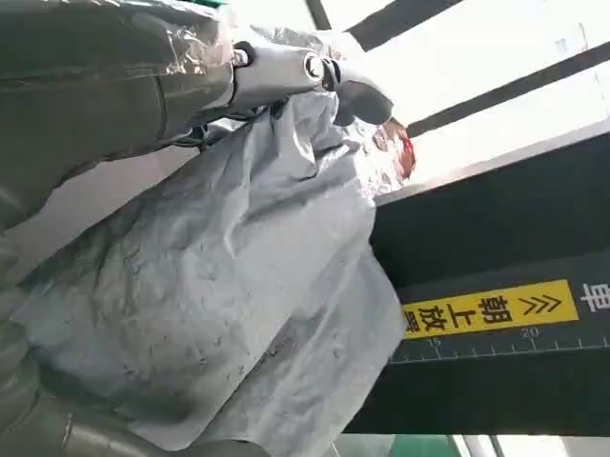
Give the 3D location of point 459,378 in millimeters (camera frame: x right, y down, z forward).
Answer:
(91, 89, 240)

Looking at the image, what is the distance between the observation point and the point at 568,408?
0.710 ft

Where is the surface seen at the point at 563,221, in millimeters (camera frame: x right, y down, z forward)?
(121, -3, 192)

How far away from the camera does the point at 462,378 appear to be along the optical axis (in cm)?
24.0

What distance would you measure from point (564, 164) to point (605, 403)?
0.412 ft

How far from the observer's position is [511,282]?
8.31 inches

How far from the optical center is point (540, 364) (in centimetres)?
21.6

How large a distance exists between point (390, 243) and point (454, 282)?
4.1cm

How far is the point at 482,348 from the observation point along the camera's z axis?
9.00 inches

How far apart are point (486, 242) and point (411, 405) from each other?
0.120 meters

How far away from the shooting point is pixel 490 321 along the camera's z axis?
222mm

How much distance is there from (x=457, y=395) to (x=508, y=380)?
32 mm

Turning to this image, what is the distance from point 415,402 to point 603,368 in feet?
0.345

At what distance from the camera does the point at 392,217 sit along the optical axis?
23.1 cm

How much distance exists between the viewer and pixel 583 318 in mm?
200

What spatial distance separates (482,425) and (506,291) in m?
0.089

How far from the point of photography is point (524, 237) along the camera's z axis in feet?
0.662

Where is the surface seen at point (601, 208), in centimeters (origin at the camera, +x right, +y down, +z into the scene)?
(13.3, -0.9, 18.3)
